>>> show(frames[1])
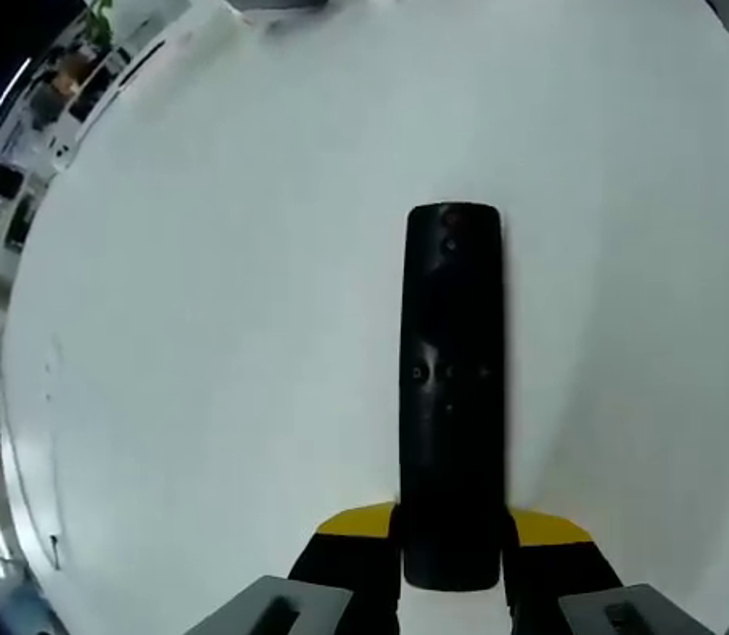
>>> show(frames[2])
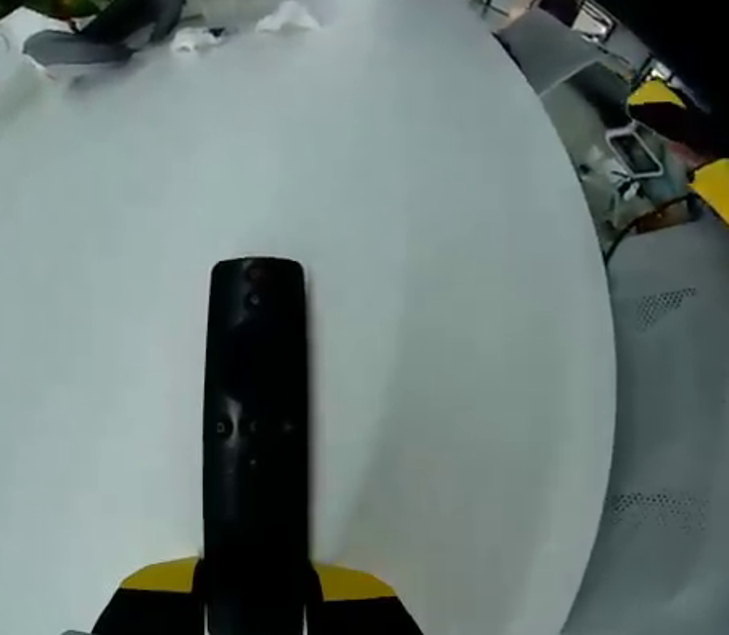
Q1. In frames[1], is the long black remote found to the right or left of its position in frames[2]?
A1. right

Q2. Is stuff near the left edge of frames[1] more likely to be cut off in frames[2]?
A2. yes

